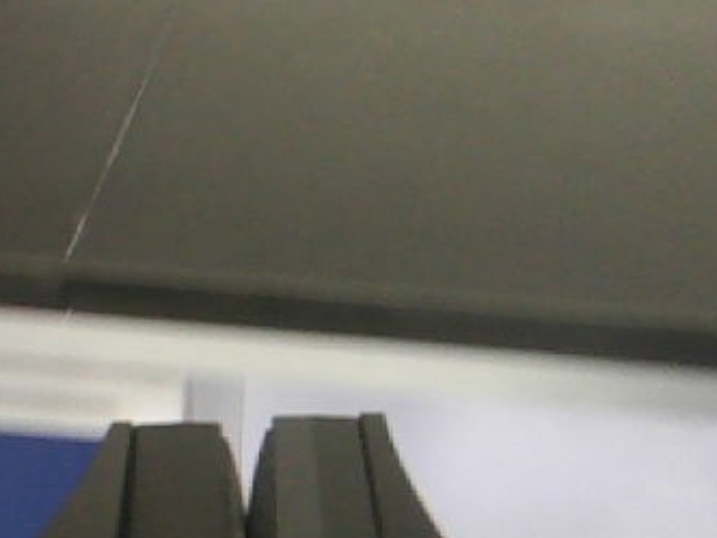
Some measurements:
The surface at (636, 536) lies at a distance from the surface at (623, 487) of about two inches.
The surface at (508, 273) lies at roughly seventeen inches from the camera.
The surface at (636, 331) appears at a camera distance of sixteen inches.
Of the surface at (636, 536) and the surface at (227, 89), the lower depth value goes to the surface at (227, 89).
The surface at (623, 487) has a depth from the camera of thirty-eight inches.
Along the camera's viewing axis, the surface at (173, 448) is four inches out.
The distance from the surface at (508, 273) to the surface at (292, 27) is ten inches.
